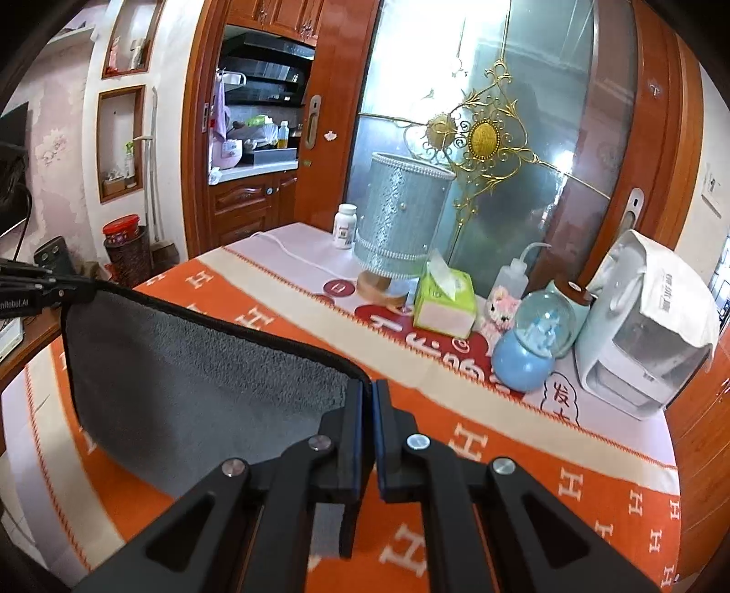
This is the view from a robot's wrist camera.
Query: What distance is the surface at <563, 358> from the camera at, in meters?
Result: 0.459 meters
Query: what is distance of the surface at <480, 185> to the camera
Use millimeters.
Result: 513 millimeters
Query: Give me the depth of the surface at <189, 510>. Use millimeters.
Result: 45 millimeters
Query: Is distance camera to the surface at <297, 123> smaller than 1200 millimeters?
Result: no
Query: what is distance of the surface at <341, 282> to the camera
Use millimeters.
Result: 535 millimeters
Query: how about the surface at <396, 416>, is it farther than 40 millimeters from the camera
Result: yes
